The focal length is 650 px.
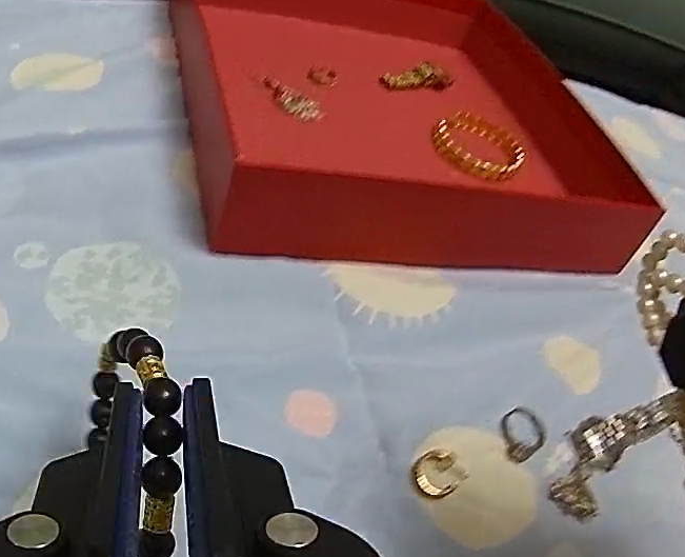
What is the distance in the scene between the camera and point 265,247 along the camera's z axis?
26.5cm

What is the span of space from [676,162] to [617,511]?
1.202 ft

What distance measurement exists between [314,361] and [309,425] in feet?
0.092

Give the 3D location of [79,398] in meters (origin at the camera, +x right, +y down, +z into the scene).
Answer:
(-0.085, 0.041, 0.201)

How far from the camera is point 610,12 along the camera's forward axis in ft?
3.536

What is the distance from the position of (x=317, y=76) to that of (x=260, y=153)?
9.6cm

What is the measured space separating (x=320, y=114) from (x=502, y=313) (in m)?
0.153

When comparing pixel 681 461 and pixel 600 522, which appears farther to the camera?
pixel 681 461

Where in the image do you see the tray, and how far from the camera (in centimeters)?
(419, 225), 27.8 centimeters

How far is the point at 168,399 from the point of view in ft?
0.393

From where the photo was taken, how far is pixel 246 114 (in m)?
0.339

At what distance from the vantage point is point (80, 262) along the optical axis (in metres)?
0.238

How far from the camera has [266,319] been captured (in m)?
0.250

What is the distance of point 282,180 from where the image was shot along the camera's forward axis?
23.9 cm

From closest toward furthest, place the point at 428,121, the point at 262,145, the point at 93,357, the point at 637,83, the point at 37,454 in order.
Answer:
the point at 37,454 < the point at 93,357 < the point at 262,145 < the point at 428,121 < the point at 637,83

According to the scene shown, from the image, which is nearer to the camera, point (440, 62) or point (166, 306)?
point (166, 306)

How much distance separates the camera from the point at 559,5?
1.032 metres

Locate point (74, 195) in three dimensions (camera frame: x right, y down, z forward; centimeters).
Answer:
(-11.3, -3.5, 25.9)

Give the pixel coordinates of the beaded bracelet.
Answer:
(155, 441)
